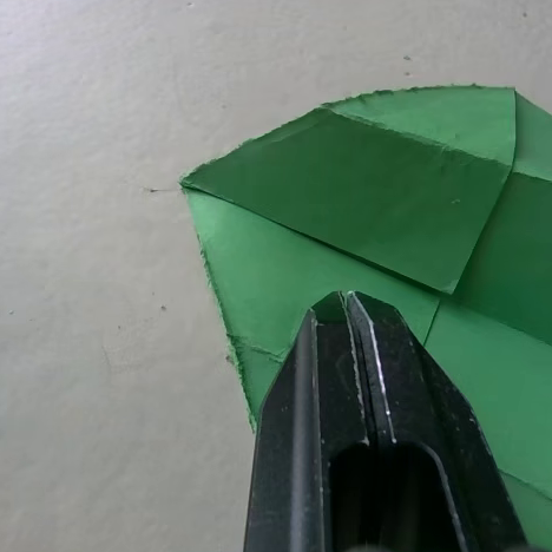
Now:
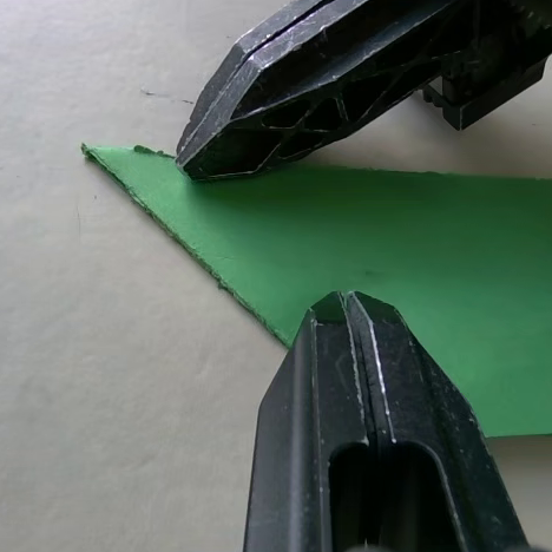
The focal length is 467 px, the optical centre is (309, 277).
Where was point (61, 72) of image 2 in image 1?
[55, 181]
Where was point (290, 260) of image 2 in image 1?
hidden
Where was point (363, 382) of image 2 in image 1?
on the gripper
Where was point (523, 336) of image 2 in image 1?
out of view
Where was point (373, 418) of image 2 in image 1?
on the gripper
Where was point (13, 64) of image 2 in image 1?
[2, 182]
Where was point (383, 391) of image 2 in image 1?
on the gripper
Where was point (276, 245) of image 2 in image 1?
hidden
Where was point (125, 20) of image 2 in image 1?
[111, 107]
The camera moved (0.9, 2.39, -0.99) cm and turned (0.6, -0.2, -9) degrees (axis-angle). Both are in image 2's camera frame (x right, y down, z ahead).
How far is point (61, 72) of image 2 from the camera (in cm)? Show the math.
Same point in image 1: (55, 181)
Lens distortion: small
Corrected for the turn = (55, 181) rotated by (-0.6, 0.2, 9) degrees = (75, 148)
Parallax in y = 148 - 72 = 76 px
Pixels from centre = 148 - 277 = -129 px
Depth = (focal length · move down - pixels from centre · move ahead) / parallax = (467 · 2.39 - (-129) · (-0.99)) / 76 = (1116.13 - 127.71) / 76 = 988.42 / 76 = 13.0 cm
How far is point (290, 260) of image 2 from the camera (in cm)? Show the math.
Same point in image 1: hidden, so can't triangulate
Depth ≈ 10.8 cm
